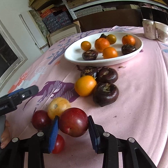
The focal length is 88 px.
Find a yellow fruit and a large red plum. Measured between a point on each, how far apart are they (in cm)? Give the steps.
Yellow fruit: at (59, 106), depth ≈ 14.0 cm
Large red plum: at (73, 124), depth ≈ 9.7 cm
Difference across the image ≈ 2.8 cm
Depth difference = 14.0 - 9.7 = 4.3 cm
Total distance = √(difference across the image² + depth difference²) = √(2.8² + 4.3²) = 5.1 cm
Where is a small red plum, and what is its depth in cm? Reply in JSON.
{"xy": [59, 143], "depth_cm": 10.6}
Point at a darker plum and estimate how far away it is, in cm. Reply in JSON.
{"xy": [40, 120], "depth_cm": 14.2}
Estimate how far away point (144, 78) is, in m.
0.13
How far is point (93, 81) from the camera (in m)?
0.15
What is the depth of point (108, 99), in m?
0.12
